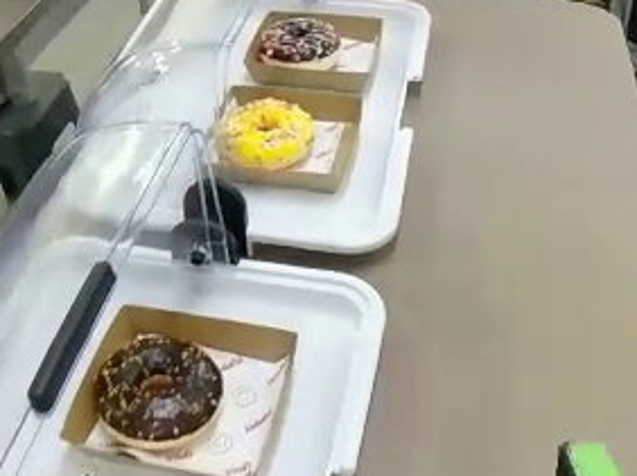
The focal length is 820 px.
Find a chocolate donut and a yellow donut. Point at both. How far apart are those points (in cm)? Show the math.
Chocolate donut: pixel (159, 389), depth: about 57.5 cm
Yellow donut: pixel (269, 129), depth: about 79.5 cm
Difference in the image plane: about 23.0 cm
Depth difference = 79.5 - 57.5 = 22.0 cm
Total distance = sqrt(difference in the image plane^2 + depth difference^2) = sqrt(23.0^2 + 22.0^2) = 31.8 cm
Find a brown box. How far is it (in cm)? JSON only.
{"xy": [360, 28], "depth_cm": 95.7}
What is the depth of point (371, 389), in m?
0.58
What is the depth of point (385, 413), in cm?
58.7
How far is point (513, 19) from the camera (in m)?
1.00
